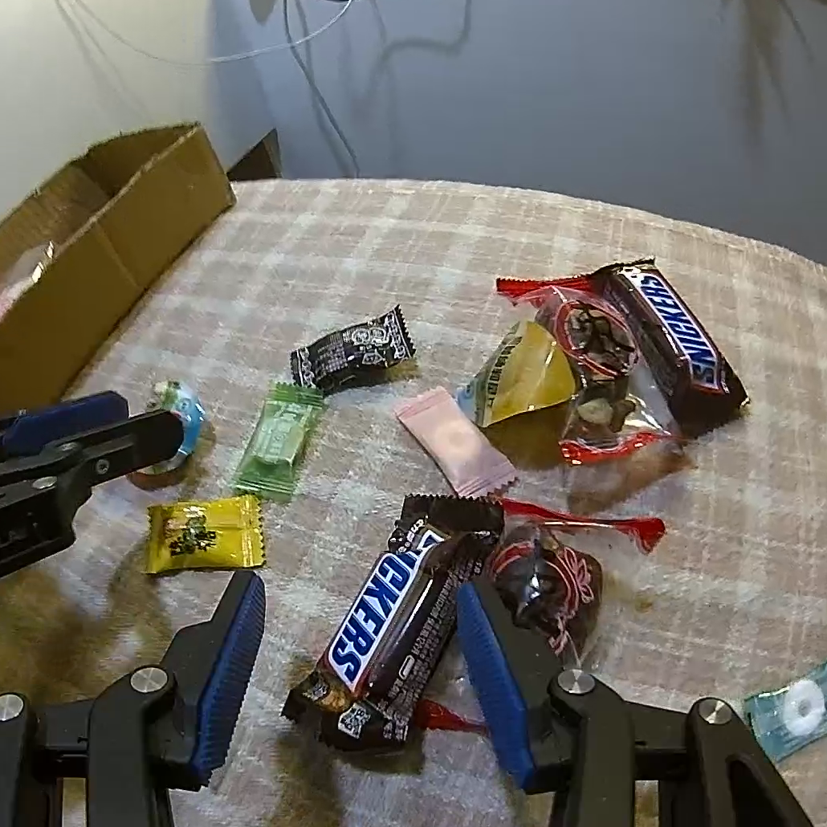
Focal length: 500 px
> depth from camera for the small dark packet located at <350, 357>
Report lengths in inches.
Approximately 7.5 inches.
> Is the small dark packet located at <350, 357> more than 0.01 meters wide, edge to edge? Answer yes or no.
yes
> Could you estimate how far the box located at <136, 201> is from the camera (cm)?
22.9 centimeters.
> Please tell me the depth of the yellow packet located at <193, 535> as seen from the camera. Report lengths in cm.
It's 17.0 centimeters away.
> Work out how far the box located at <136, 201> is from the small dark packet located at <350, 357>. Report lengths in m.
It comes to 0.163 meters.
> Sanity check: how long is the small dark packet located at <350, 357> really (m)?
That's around 0.051 meters.
